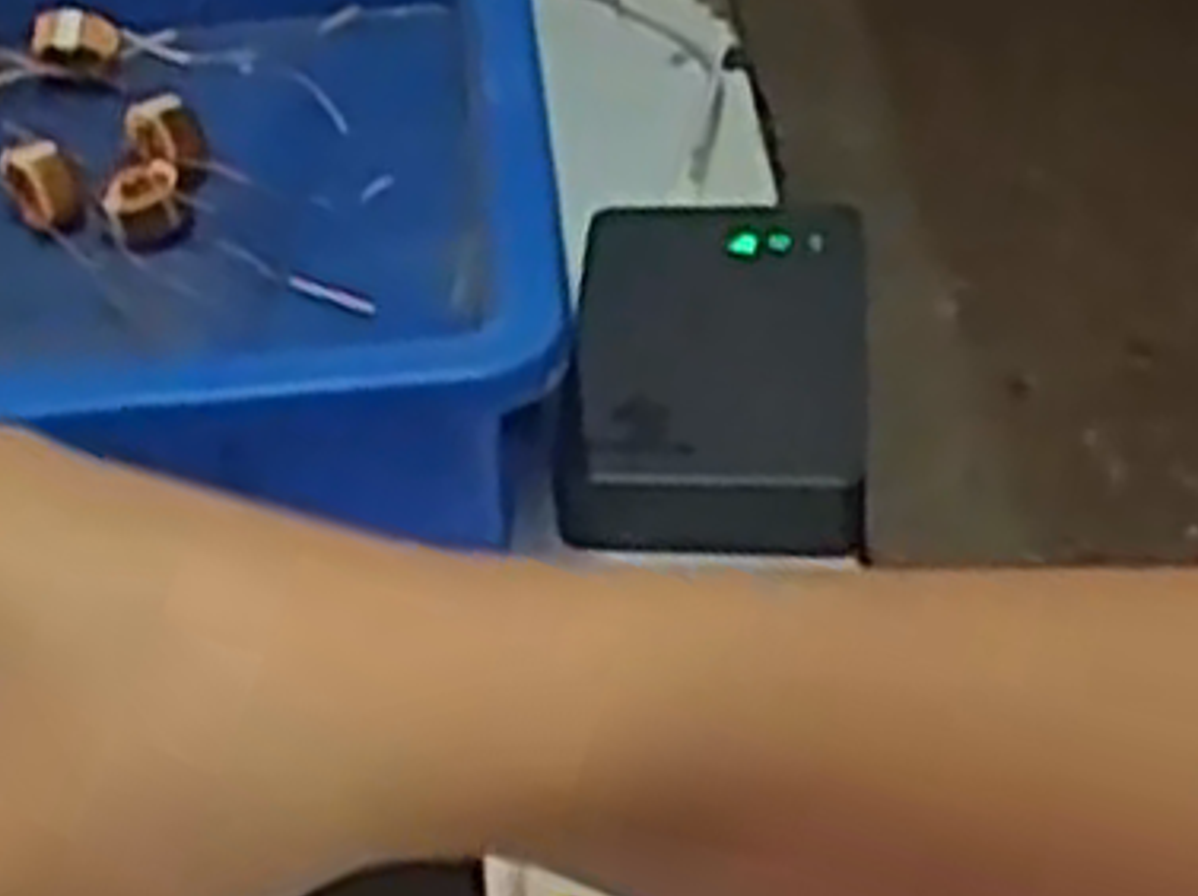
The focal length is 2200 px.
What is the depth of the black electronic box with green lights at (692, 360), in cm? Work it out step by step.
Edge pixels: (710, 208), (710, 552)
True span ≈ 8.2 cm
Span in the image = 552 - 208 = 344 px
Distance = focal length * true span / span in the image = 2200 * 8.2 / 344 = 52.4 cm
